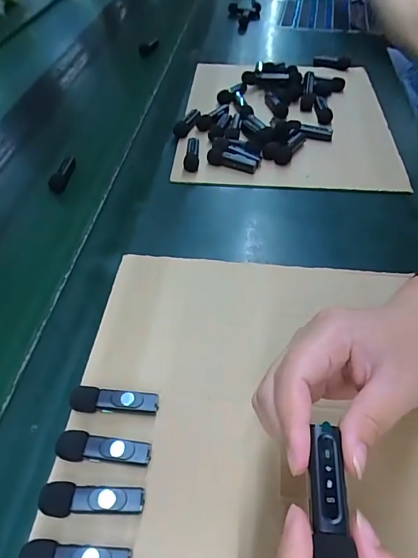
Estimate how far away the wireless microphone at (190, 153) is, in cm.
51.2
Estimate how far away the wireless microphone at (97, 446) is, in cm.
27.3
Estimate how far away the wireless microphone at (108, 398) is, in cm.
29.6
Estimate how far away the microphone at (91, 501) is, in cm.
25.3
